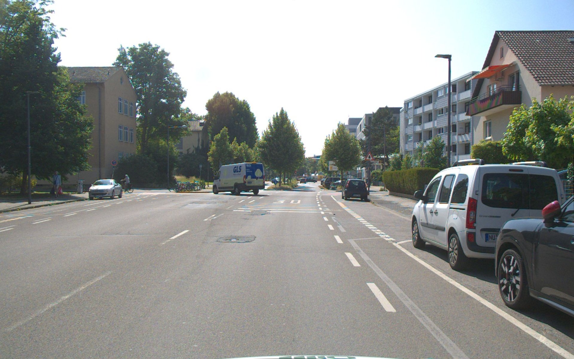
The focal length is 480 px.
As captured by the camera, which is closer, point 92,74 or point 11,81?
point 11,81

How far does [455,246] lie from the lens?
28.1 ft

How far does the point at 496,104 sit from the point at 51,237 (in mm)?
30245

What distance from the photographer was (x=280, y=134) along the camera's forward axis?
61369 millimetres

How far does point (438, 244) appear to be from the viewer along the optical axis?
9761mm

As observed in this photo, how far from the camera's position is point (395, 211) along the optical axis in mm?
22907

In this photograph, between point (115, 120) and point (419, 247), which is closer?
point (419, 247)

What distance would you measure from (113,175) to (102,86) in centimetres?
1086

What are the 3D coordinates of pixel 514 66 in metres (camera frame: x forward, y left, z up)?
(33.72, -15.56, 7.31)

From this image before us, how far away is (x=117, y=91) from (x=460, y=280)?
64.0m

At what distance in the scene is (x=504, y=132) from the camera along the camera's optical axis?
58.3ft

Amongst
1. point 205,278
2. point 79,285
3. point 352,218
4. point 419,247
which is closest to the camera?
point 79,285

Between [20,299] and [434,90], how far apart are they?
239 ft

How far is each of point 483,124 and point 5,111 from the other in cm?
3632

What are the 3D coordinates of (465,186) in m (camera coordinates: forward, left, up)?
(8.18, -2.95, -0.17)

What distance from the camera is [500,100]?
33012 millimetres

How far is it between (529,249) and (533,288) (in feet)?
1.45

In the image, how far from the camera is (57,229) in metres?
14.3

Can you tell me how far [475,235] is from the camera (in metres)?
7.88

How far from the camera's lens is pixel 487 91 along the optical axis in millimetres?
39134

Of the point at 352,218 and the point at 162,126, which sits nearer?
the point at 352,218

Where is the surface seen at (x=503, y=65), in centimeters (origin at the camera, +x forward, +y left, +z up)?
(3391, -1488, 740)

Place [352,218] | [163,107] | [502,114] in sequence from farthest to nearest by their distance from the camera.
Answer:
[163,107] → [502,114] → [352,218]
